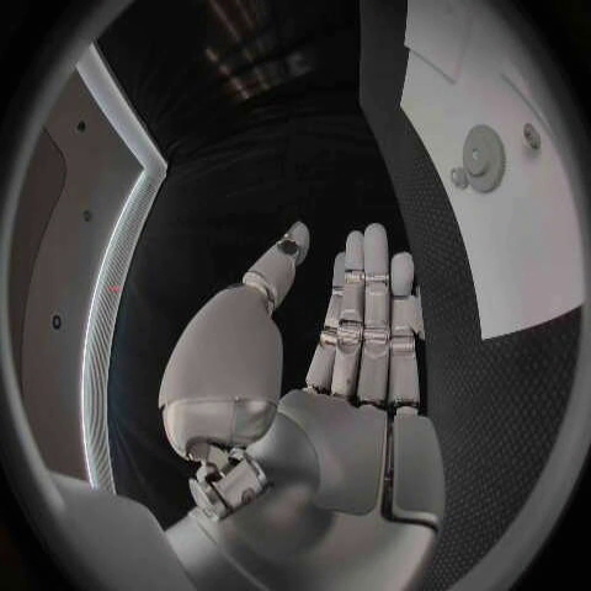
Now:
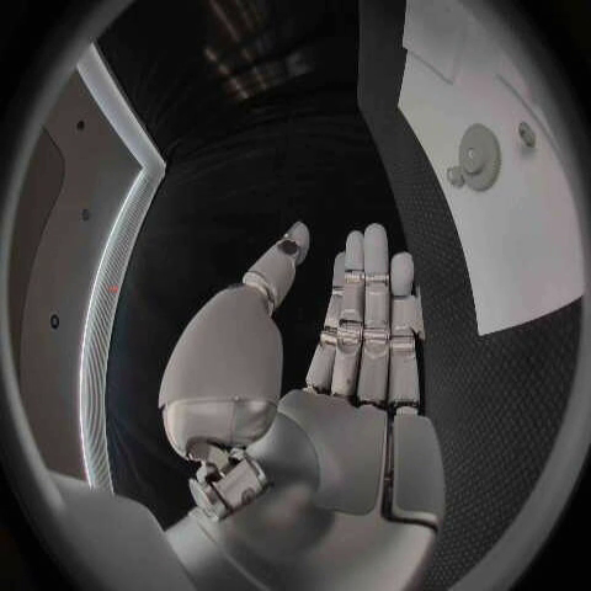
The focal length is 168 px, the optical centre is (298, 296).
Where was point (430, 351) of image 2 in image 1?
[431, 352]
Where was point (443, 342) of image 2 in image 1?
[445, 344]
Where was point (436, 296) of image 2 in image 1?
[438, 297]
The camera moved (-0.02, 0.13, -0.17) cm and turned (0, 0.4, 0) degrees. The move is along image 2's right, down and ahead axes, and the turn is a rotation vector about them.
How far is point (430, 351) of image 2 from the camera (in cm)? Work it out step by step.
Same point in image 1: (431, 352)
Lens distortion: too large to triangulate
Depth by eye ≈ 24.6 cm
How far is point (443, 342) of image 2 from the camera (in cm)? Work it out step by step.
Same point in image 1: (445, 344)
Lens distortion: too large to triangulate
Depth by eye ≈ 20.4 cm
